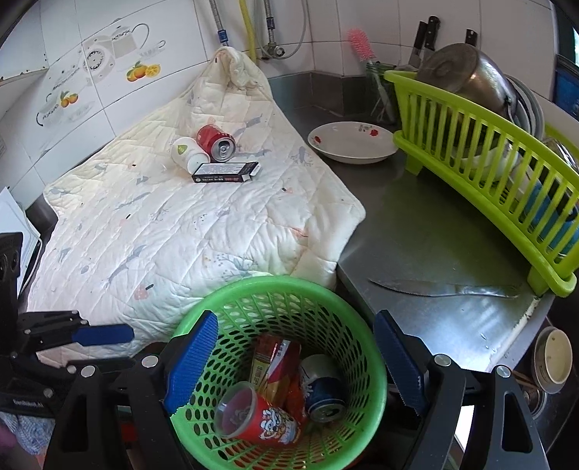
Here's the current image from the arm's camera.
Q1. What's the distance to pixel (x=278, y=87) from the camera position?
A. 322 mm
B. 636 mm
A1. B.

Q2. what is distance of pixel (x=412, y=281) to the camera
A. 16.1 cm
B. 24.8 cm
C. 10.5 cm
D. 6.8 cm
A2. B.

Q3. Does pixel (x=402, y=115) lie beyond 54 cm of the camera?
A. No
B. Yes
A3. A.

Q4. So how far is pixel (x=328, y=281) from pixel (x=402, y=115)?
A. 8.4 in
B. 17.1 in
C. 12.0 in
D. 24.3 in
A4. C.

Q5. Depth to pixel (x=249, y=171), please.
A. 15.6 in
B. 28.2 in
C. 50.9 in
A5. A.

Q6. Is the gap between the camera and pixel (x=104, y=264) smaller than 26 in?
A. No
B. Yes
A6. B.

